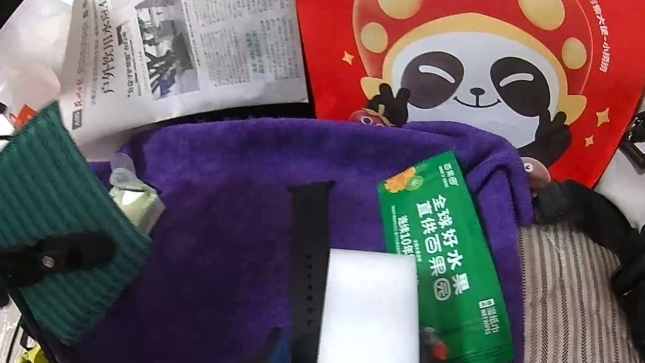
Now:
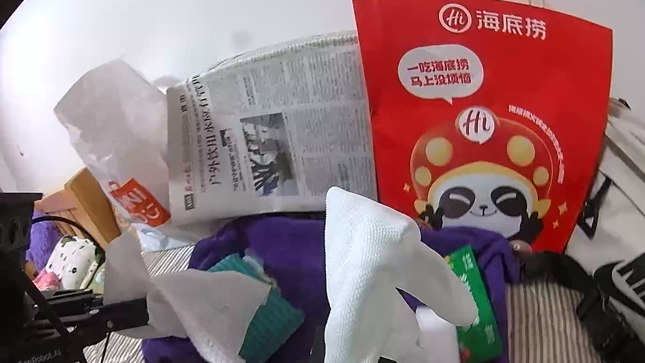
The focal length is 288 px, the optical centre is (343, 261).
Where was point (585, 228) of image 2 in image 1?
[633, 156]
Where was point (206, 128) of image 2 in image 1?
[103, 29]
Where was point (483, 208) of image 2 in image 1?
[477, 93]
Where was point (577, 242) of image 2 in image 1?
[619, 177]
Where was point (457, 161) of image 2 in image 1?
[431, 12]
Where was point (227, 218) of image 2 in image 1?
[118, 133]
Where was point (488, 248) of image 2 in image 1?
[485, 158]
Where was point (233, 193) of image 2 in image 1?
[127, 101]
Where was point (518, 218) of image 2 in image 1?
[534, 119]
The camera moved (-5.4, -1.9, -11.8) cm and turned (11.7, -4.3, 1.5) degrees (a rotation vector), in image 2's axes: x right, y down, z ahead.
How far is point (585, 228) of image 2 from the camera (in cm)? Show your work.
Match in image 1: (633, 156)
Lens distortion: too large to triangulate
Depth by eye ≈ 22.2 cm
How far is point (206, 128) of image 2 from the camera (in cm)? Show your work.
Match in image 1: (103, 29)
Lens distortion: too large to triangulate
Depth by eye ≈ 30.9 cm
